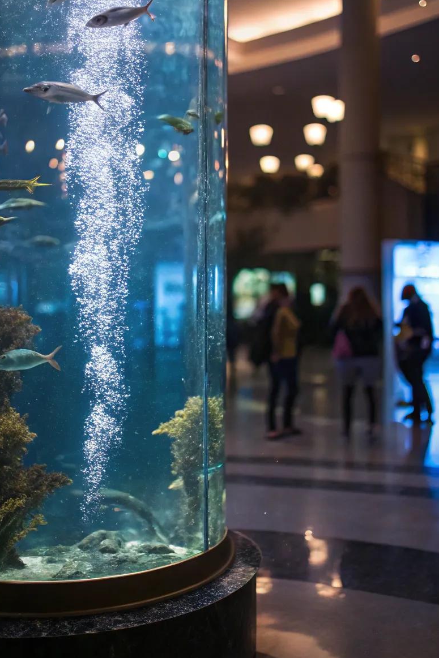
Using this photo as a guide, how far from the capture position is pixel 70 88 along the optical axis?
2.97 meters

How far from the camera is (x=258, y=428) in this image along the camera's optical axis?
963cm

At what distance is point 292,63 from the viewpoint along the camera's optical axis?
65.8 ft

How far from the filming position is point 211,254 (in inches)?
133

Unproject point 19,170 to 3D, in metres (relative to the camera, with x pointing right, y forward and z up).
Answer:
(-0.79, 3.06, 0.63)

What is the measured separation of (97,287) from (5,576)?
3.78ft

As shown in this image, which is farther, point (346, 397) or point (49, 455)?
point (346, 397)

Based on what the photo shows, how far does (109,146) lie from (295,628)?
240 cm

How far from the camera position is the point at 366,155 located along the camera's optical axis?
15.3 meters

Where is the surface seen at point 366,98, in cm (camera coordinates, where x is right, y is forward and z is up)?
(292, 1531, 457)

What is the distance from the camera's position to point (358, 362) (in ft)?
29.2

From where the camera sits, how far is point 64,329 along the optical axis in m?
3.06

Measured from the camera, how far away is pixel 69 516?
3081 millimetres

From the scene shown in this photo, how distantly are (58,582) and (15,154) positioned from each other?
164 centimetres

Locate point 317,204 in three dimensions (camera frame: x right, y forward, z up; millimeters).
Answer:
(3070, 24314, 3904)

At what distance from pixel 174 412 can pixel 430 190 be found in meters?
18.9

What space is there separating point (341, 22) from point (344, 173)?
295 cm

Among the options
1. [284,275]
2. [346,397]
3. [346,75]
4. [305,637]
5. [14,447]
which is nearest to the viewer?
[14,447]

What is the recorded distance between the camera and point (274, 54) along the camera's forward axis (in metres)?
20.4

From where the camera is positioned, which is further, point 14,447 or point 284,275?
point 284,275

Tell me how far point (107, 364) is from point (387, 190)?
58.7ft

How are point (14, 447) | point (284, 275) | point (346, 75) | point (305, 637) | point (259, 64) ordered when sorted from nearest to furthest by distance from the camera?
point (14, 447)
point (305, 637)
point (346, 75)
point (259, 64)
point (284, 275)
